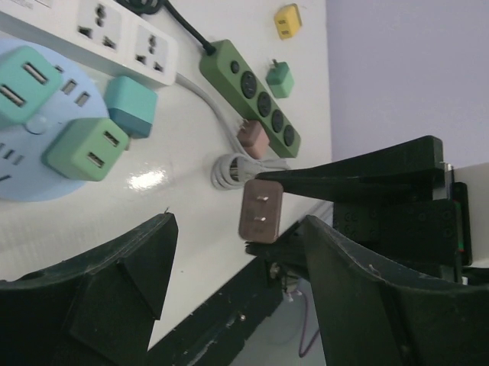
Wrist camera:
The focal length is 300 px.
Making a collage where they overlap and the real depth order is kept, which of the yellow plug at (287, 19) or the teal charger at (131, 102) goes behind?
the yellow plug
If a zoomed-in crop is centered on the green USB charger plug at (87, 149) and I want it on the green power strip at (225, 69) instead, which way do I slide the crop, right or left?
right
If the frame stays fixed, which way must the picture move to put the green USB charger plug at (87, 149) in the centre, left or right?
right
If the gripper moved left, as seen from its wrist camera, would that carry it toward the teal charger at (131, 102)?
yes
When a scanner sweeps this picture from top to bottom, does it reach the green power strip at (225, 69) later than the green USB charger plug at (87, 149)?
no
If the wrist camera were aimed at the teal charger at (131, 102), which way should it pan to aim at the yellow plug at (287, 19), left or right?
right
